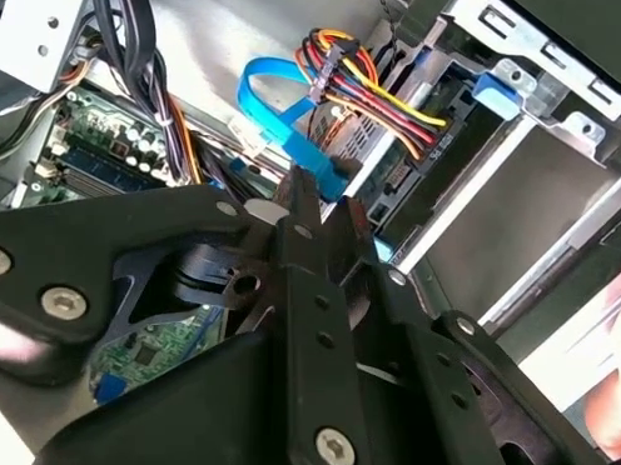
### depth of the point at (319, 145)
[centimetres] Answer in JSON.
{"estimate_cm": 27.2}

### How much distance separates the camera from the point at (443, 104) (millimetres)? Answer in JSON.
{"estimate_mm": 189}

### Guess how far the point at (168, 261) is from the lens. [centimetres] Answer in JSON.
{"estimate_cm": 10.4}

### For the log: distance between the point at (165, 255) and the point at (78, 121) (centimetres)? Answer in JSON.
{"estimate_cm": 26.1}

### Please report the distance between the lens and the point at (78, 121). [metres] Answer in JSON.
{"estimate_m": 0.315}

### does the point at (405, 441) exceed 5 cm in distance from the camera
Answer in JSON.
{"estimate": true}

